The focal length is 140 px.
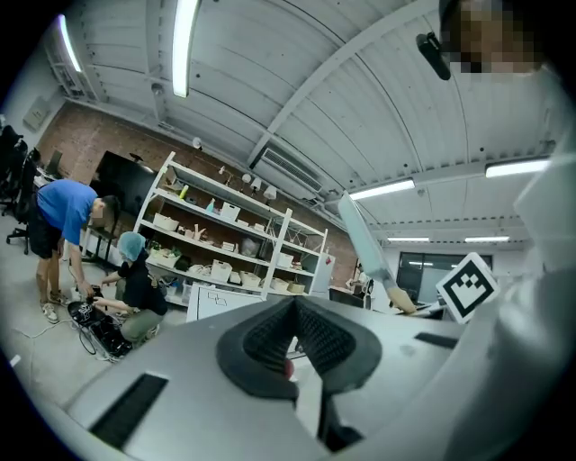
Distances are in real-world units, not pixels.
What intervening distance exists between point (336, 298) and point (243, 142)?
2977 millimetres

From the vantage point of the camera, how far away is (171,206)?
73.84 inches

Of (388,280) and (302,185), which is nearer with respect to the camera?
(388,280)

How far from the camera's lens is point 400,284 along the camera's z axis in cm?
421.1

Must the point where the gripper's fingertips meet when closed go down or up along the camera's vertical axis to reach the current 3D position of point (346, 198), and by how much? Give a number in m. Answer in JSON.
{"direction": "up", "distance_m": 0.120}

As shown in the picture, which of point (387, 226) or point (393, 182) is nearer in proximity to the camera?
point (393, 182)

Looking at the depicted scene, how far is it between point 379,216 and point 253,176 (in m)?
3.314

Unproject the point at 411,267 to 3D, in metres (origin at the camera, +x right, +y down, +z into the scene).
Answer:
(4.686, 1.455, 4.122)

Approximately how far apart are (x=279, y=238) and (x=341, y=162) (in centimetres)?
164.9

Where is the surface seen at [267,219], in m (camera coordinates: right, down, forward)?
(-0.469, -0.230, 2.803)

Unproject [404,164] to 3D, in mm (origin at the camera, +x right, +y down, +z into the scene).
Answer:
(1727, -999, 1578)

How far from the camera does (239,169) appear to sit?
8.148ft

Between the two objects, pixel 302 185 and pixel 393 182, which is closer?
pixel 393 182

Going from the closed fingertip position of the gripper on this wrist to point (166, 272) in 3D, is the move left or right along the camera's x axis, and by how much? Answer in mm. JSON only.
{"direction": "left", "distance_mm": 1871}

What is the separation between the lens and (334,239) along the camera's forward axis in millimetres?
3914

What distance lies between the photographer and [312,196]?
9.347 feet

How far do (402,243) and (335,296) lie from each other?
4.801 m

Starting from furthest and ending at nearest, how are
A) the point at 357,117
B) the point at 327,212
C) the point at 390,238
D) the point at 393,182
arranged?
1. the point at 390,238
2. the point at 327,212
3. the point at 393,182
4. the point at 357,117

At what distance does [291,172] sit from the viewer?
2291 millimetres

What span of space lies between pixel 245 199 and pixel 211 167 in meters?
1.136

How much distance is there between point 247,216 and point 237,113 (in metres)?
1.763

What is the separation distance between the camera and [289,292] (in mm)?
2316

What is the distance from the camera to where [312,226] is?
350.0cm

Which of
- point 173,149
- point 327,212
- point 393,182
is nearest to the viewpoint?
point 393,182

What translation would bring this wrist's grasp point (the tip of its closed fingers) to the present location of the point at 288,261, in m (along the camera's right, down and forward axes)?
(-0.038, 0.475, 2.143)

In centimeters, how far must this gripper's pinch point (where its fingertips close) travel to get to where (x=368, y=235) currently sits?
16.3

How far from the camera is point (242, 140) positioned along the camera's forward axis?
2169mm
